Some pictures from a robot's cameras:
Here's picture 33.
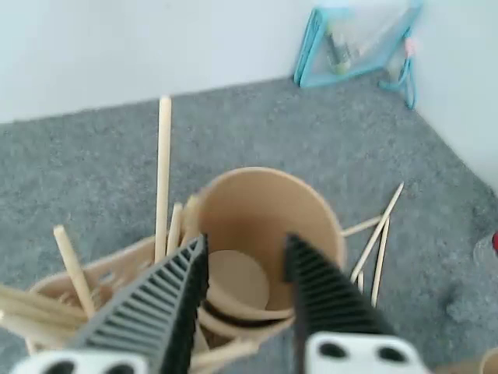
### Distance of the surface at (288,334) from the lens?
Roughly 13.3 in.

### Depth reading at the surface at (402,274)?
Roughly 16.1 in.

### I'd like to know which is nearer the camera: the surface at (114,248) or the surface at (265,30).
The surface at (114,248).

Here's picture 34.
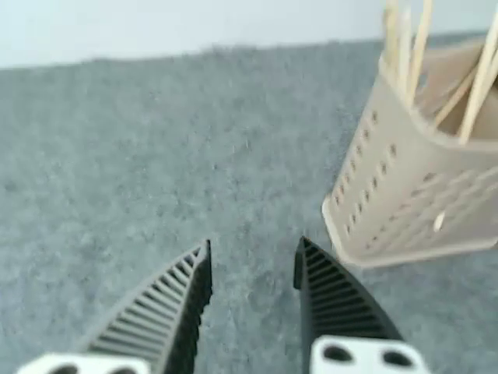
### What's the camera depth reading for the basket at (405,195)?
Roughly 7.8 in.

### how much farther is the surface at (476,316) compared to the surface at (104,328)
Roughly 6.4 in.

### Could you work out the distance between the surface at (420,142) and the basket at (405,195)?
Roughly 1.5 in.

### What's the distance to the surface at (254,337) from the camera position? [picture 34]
Roughly 9.5 in.

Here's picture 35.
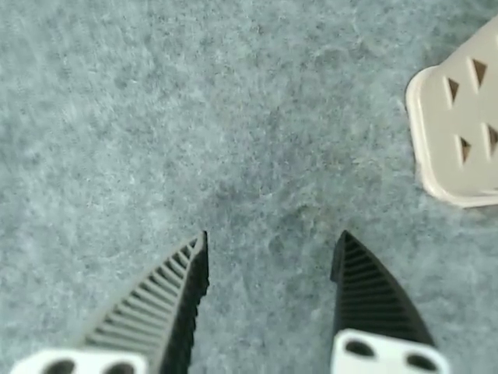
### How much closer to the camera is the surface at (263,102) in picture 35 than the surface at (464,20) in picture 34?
10.8 in.

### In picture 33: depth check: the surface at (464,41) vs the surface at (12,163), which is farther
The surface at (464,41).

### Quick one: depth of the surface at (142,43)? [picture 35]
Roughly 6.6 in.

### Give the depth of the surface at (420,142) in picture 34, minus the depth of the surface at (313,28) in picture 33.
-13.7 in.

